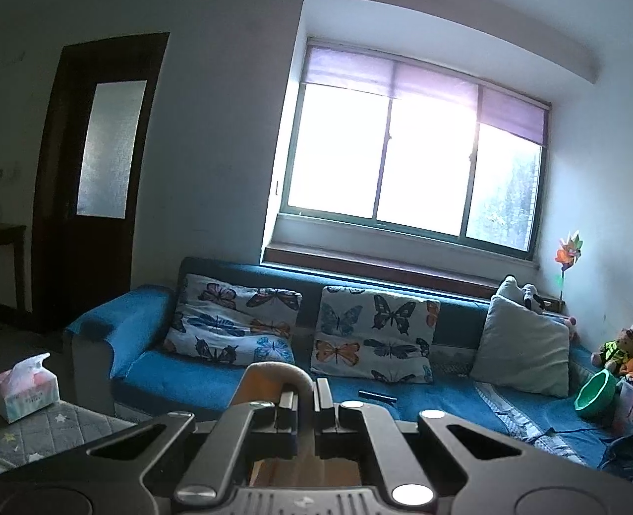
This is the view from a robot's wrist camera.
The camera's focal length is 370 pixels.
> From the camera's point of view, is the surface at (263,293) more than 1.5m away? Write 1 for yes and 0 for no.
1
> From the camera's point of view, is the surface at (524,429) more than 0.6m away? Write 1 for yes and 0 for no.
1
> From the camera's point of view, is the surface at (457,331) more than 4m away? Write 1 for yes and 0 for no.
0
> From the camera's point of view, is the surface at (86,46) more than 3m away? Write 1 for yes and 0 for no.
0
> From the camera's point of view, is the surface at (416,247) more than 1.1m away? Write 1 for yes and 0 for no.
1
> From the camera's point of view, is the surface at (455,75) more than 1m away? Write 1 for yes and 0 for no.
1
